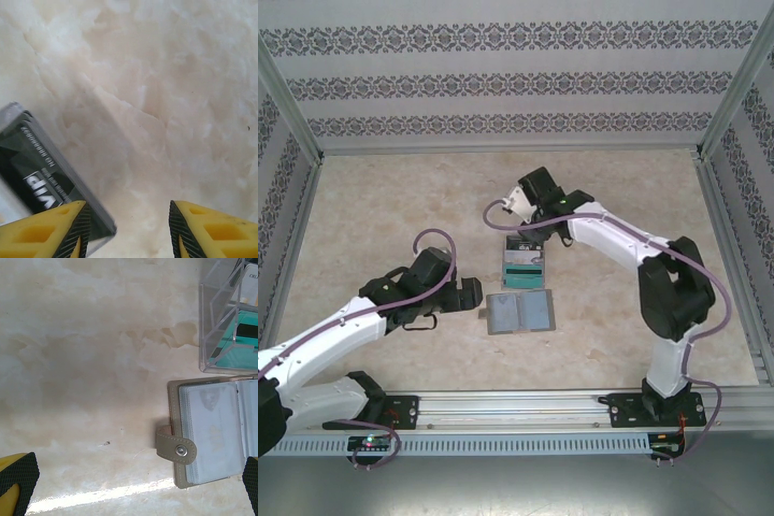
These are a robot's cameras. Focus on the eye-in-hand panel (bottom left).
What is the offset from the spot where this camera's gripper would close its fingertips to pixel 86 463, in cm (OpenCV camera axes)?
(-4.2, 3.0, 8.9)

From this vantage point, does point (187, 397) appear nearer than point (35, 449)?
No

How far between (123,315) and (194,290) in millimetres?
84

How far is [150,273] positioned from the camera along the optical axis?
206mm

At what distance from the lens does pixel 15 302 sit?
0.175 metres

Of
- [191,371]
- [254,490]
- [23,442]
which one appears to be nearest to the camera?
[254,490]

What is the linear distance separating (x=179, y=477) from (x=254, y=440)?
0.093 metres

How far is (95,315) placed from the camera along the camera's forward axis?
0.625ft

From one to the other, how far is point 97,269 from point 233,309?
4.94 inches

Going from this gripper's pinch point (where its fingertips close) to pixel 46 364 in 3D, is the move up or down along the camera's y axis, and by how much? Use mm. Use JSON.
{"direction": "up", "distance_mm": 54}

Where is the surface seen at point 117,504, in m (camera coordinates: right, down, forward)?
(-0.011, 0.104, 0.187)

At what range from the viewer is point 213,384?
0.686ft

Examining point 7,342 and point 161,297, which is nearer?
point 7,342

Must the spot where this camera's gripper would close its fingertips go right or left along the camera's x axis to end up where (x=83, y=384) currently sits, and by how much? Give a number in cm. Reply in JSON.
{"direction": "left", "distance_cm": 4.5}

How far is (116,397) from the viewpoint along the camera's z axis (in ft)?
0.630

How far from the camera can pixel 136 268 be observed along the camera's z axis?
20.2cm

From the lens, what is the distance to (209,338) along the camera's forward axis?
207mm

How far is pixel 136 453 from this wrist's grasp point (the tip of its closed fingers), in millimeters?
104

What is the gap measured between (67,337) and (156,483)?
0.155 m

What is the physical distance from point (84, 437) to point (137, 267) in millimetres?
166

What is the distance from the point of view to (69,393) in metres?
0.182

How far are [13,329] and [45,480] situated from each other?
12.5 centimetres

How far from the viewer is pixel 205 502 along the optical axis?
0.688ft

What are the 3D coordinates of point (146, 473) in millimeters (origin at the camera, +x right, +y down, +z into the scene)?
(16, 81, 196)

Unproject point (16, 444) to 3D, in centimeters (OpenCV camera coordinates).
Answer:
(-8.9, 4.5, 17.0)

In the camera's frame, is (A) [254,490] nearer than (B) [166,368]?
Yes

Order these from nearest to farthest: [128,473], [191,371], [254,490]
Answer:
1. [254,490]
2. [128,473]
3. [191,371]
